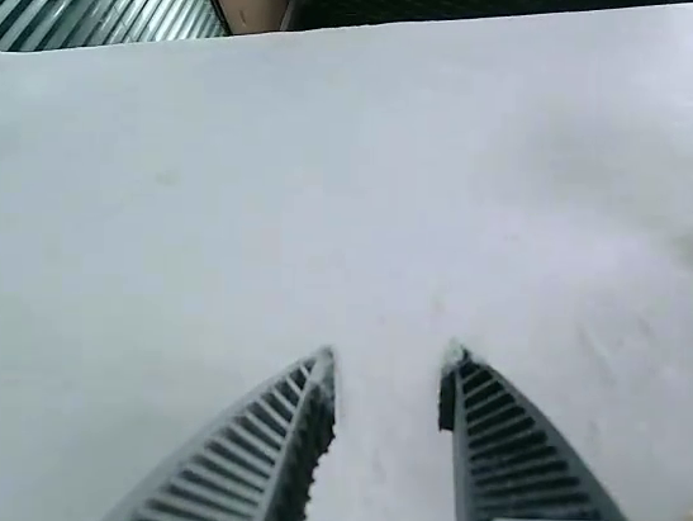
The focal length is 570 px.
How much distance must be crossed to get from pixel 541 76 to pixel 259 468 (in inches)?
11.89

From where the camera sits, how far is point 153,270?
0.966 feet

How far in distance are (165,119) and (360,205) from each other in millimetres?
146

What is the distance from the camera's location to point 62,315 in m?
0.288

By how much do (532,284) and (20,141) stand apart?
1.033ft

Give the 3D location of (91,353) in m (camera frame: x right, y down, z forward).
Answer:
(-0.120, 0.044, 0.275)

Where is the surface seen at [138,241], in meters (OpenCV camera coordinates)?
(-0.110, -0.010, 0.306)

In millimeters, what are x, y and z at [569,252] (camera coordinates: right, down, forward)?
(102, -4, 264)

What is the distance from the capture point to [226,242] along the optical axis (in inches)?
11.71

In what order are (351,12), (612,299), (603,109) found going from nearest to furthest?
1. (612,299)
2. (603,109)
3. (351,12)

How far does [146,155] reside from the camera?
1.118 feet

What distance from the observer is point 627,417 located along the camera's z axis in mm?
225

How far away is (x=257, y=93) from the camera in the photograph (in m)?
0.356

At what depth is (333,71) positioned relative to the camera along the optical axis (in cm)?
35.7

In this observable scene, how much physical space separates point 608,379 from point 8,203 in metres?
0.326

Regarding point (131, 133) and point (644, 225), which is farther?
point (131, 133)

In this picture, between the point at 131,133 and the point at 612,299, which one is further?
the point at 131,133

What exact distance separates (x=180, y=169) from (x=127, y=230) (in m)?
0.047

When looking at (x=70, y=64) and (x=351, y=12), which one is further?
(x=351, y=12)

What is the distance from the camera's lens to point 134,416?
0.840 feet

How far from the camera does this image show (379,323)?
0.260 m

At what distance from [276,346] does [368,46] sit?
0.211 m

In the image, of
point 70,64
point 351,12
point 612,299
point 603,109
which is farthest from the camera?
point 351,12
